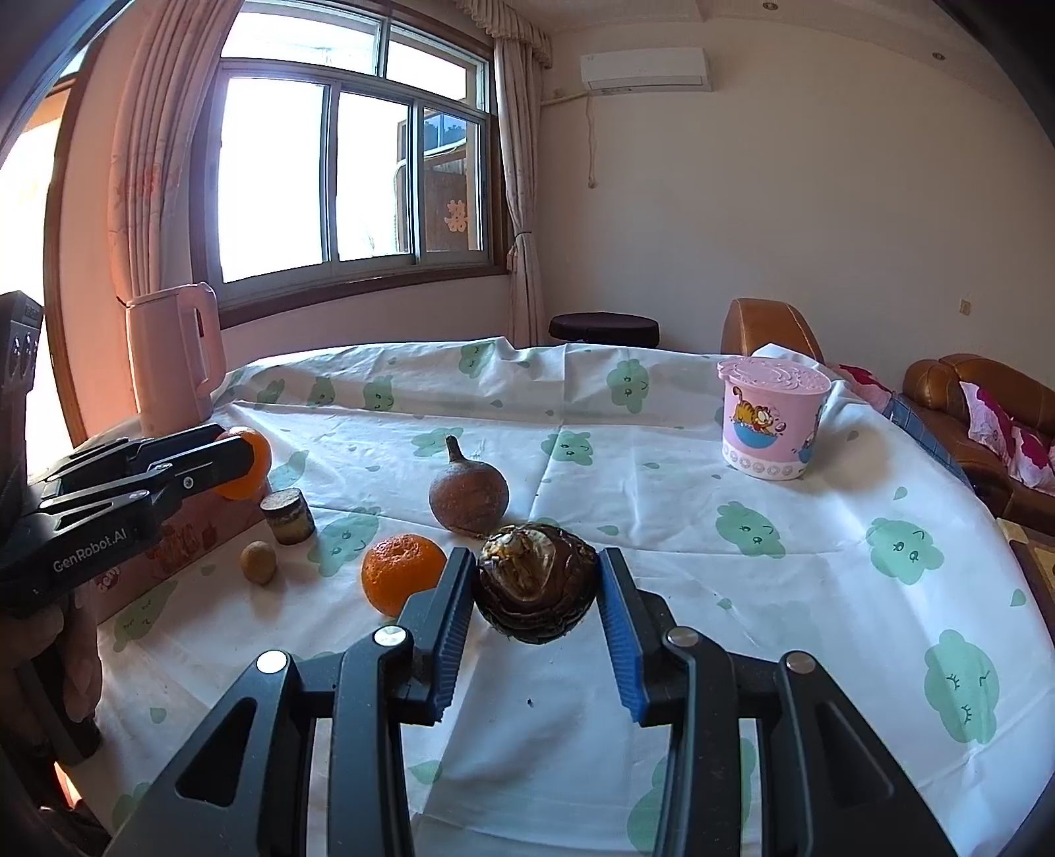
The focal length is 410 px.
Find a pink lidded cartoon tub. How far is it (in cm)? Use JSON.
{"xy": [771, 418], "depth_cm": 27.4}
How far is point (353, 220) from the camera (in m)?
1.433
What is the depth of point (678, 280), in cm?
213.8
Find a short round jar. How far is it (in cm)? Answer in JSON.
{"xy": [288, 517], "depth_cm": 22.9}
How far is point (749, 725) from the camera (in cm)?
12.2
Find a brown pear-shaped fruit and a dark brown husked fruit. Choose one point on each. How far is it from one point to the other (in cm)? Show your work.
Brown pear-shaped fruit: pixel (468, 495), depth ≈ 23.3 cm
Dark brown husked fruit: pixel (536, 583), depth ≈ 10.5 cm
Offset across the image ≈ 3.9 cm
Depth offset = 23.3 - 10.5 = 12.8 cm
Total distance = sqrt(offset across the image^2 + depth offset^2) = sqrt(3.9^2 + 12.8^2) = 13.4 cm
